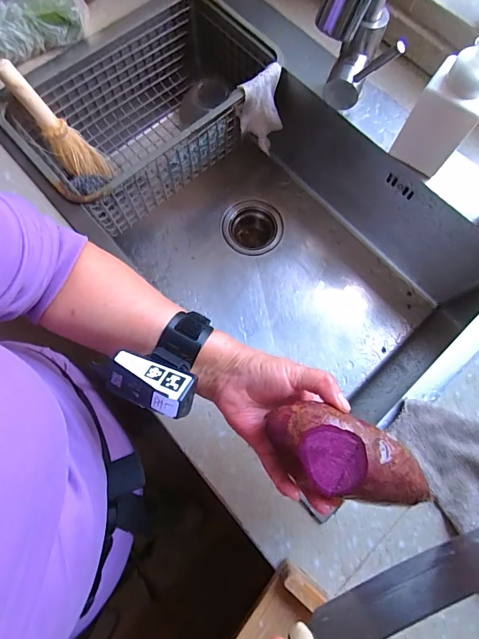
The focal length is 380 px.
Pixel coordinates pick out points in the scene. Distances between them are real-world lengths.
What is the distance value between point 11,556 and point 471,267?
573 millimetres

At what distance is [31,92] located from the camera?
0.493 metres

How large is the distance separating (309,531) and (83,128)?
2.186ft

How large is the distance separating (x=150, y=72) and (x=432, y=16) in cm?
44.5

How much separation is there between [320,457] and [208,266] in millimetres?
441

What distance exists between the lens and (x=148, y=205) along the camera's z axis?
0.575 meters

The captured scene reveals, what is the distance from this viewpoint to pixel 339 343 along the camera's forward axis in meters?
0.634

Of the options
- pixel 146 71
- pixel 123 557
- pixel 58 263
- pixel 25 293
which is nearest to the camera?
pixel 25 293

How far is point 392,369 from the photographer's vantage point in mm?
597

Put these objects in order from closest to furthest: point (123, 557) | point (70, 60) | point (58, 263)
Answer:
point (58, 263), point (123, 557), point (70, 60)

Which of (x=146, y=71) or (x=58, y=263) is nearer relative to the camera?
(x=58, y=263)

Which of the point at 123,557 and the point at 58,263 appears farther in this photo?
the point at 123,557

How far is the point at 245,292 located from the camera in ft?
2.139

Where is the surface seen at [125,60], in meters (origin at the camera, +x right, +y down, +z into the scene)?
(-0.183, -0.417, 0.574)

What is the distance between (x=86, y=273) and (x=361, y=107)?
0.429 meters

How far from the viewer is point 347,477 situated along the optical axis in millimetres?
285

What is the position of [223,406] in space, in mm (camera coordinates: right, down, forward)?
(-13, 71, 324)

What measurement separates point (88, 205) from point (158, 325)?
0.823 ft

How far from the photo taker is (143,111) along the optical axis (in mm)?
649

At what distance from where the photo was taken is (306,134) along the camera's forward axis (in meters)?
0.601

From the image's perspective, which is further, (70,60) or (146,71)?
(146,71)

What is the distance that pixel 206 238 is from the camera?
26.19 inches

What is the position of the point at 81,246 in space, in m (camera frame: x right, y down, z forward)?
(-0.135, -0.064, 0.323)
